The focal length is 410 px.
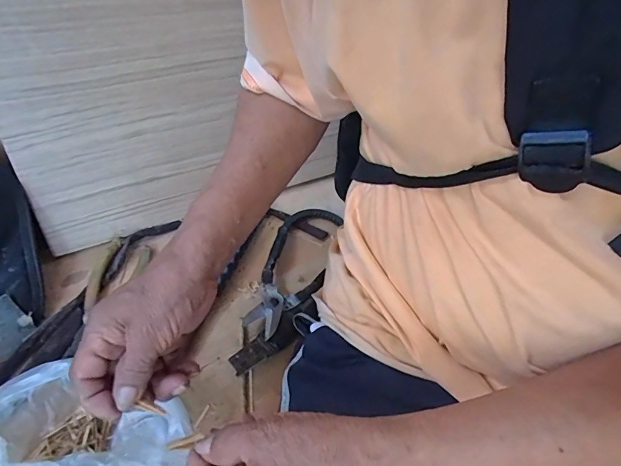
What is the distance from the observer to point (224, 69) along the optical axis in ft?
1.642

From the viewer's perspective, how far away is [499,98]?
0.651ft

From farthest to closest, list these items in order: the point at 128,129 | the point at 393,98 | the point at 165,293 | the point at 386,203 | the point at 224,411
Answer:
the point at 128,129
the point at 224,411
the point at 386,203
the point at 165,293
the point at 393,98

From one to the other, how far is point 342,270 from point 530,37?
0.253 meters

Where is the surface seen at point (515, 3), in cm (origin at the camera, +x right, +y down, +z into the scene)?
(8.6, -9.6, 17.0)

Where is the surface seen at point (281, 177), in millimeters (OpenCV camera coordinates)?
(-26, -50, 360)

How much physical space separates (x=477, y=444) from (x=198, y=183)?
429mm

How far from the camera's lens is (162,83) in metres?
0.469

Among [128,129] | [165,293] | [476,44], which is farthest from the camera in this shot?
[128,129]

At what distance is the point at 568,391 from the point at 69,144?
1.622 feet

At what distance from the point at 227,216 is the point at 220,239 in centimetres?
1.9

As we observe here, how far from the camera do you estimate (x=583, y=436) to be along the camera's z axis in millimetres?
212

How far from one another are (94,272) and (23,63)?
0.223 metres

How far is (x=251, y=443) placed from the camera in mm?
250

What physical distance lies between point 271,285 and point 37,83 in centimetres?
32.0

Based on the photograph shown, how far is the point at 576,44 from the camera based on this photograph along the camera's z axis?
16.6 cm

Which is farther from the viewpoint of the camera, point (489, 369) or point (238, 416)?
point (238, 416)

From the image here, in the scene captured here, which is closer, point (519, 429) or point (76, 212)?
point (519, 429)

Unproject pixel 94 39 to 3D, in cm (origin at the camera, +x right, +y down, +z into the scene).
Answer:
(-22.4, -20.1, 42.2)

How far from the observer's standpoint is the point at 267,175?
0.343 meters

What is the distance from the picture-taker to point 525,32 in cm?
17.3

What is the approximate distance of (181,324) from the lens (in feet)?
0.957

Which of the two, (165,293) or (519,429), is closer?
(519,429)
